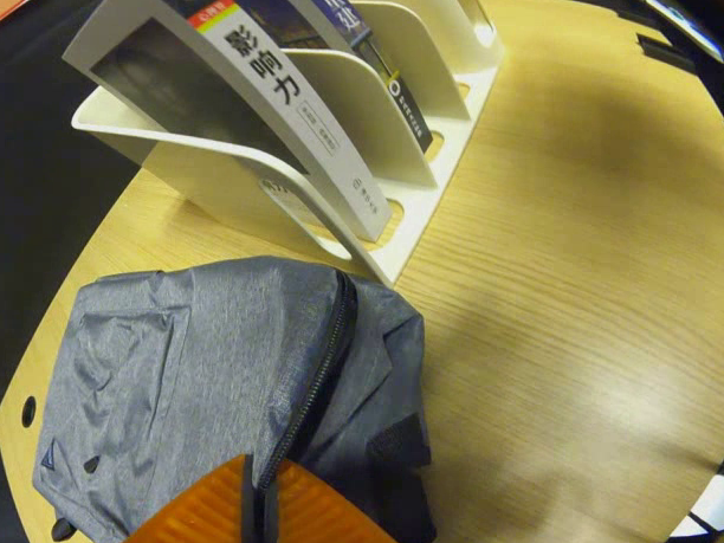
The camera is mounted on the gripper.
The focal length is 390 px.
depth reading for the point at (135, 96):
219 mm
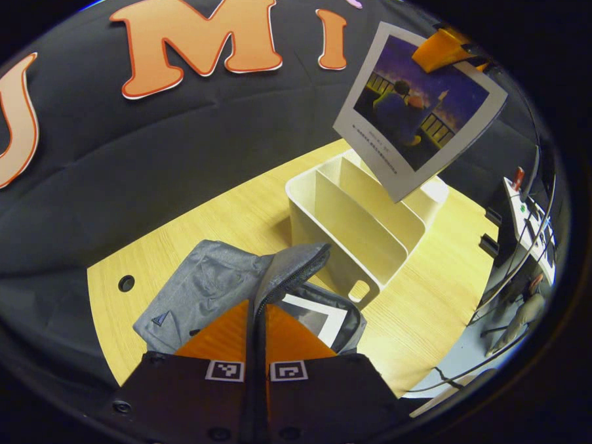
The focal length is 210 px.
depth reading for the point at (282, 231):
532 mm
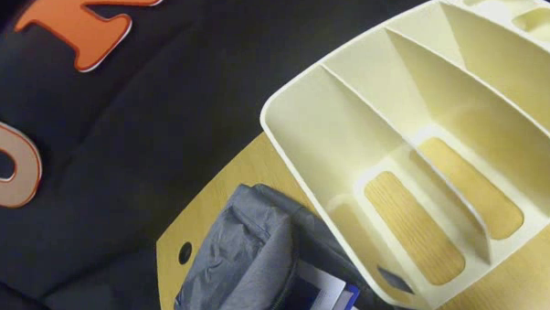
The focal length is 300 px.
depth reading for the point at (109, 247):
658 mm
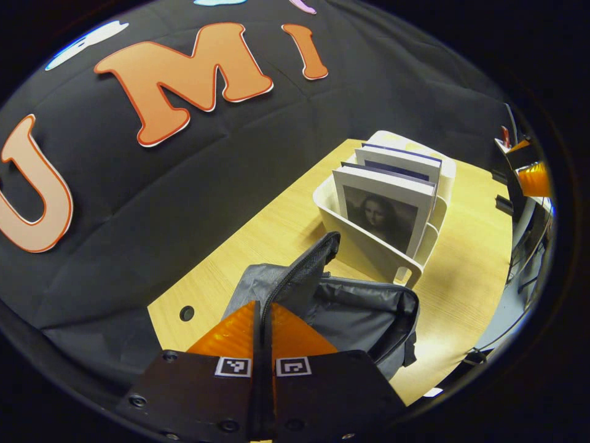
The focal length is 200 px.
depth reading for the point at (158, 192):
353 mm
